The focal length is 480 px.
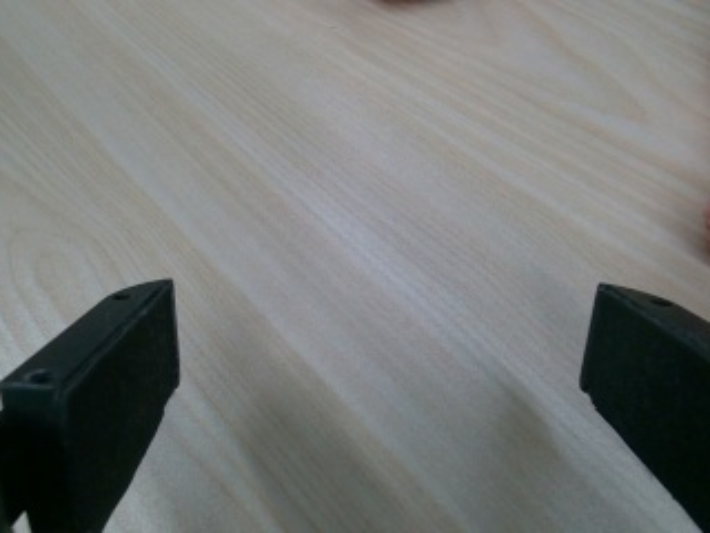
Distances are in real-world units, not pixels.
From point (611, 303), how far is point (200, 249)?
10.4 cm

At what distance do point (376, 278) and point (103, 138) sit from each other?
4.10 inches

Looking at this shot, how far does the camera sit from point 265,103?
0.533ft

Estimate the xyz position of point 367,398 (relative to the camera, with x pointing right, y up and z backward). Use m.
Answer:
(0.003, -0.032, -0.118)

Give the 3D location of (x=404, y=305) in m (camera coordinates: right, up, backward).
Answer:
(0.013, -0.010, -0.129)

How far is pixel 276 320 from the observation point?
12.8 cm

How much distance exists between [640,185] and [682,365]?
9.2 centimetres

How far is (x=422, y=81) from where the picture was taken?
166 mm

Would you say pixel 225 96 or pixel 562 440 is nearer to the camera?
pixel 562 440

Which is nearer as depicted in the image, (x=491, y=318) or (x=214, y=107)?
(x=491, y=318)

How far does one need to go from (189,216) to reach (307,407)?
6.7cm

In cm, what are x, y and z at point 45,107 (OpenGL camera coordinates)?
(-11.0, 5.6, -16.4)

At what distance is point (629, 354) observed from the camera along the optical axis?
81 mm

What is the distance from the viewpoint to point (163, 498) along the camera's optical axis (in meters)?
0.109

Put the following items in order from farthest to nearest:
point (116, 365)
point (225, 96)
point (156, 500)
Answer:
point (225, 96) → point (156, 500) → point (116, 365)

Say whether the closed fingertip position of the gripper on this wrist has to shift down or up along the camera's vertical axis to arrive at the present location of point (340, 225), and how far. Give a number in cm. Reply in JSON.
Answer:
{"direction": "up", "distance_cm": 2.1}

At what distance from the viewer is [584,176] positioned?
0.482 ft

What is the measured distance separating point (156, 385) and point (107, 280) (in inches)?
2.55

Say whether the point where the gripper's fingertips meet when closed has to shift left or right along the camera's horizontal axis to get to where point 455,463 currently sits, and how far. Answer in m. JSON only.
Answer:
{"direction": "right", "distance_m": 0.020}

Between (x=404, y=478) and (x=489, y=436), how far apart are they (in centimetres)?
2.2

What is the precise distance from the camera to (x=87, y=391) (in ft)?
0.200

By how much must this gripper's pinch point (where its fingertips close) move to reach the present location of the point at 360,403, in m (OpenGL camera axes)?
(-0.002, -0.025, -0.005)

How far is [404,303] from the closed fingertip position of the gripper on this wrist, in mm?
20

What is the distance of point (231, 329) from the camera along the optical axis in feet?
0.416

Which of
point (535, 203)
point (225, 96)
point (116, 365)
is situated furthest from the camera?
point (225, 96)

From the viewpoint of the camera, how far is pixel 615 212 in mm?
141

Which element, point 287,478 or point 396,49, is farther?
point 396,49
